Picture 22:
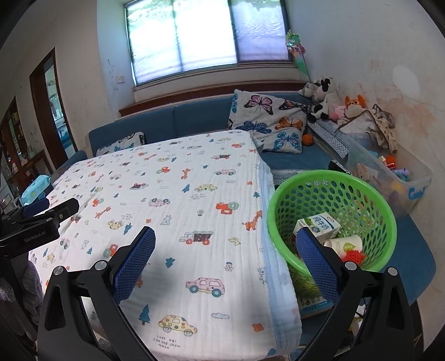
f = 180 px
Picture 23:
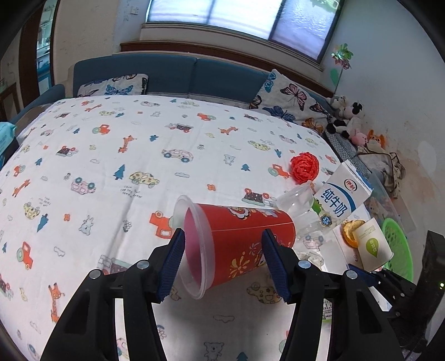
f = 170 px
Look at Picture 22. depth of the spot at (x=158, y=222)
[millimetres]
~317 millimeters
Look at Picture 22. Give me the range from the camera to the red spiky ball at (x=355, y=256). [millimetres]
~270 millimeters
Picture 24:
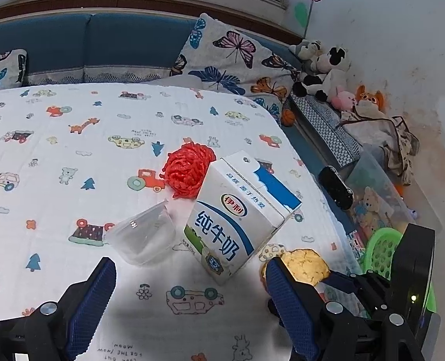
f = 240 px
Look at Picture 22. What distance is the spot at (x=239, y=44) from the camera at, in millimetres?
~1598 millimeters
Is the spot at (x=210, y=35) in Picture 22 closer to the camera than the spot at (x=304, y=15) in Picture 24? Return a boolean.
false
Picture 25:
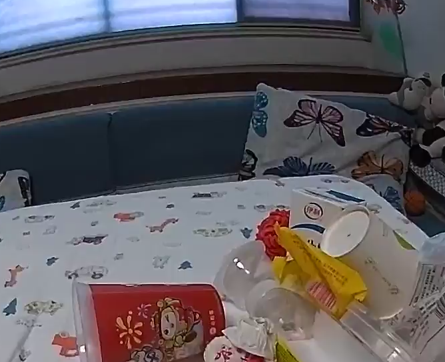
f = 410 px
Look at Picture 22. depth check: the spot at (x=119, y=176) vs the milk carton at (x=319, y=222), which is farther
the spot at (x=119, y=176)
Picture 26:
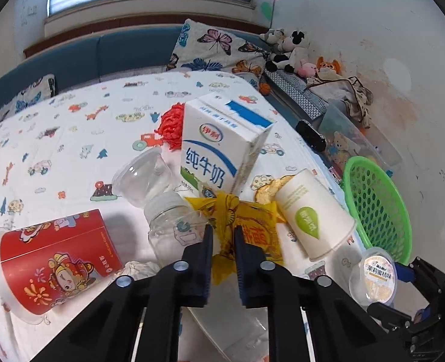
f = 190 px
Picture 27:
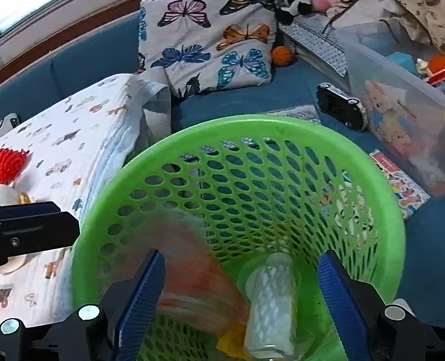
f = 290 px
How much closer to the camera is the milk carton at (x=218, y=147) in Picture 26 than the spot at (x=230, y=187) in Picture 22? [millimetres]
236 millimeters
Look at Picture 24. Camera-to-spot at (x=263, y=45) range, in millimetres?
~1121 millimeters
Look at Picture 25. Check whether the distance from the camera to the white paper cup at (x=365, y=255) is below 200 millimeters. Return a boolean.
false
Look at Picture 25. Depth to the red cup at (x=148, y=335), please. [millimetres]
~277 millimeters
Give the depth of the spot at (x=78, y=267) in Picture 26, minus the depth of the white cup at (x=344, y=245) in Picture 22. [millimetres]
-210 millimeters
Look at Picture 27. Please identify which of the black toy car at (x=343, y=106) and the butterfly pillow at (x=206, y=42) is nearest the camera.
the black toy car
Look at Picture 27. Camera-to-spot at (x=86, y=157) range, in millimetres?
~354 millimeters
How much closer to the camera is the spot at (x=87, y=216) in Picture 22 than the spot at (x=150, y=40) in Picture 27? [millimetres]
727 millimeters
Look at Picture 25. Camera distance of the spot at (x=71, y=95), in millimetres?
~1613 millimeters
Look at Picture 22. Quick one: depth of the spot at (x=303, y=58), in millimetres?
~1153 millimeters
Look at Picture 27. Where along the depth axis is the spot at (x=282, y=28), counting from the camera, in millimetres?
~1091 millimeters
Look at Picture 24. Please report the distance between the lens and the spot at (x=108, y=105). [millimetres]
~356 millimeters
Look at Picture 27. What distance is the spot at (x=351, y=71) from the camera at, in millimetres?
~637 millimeters
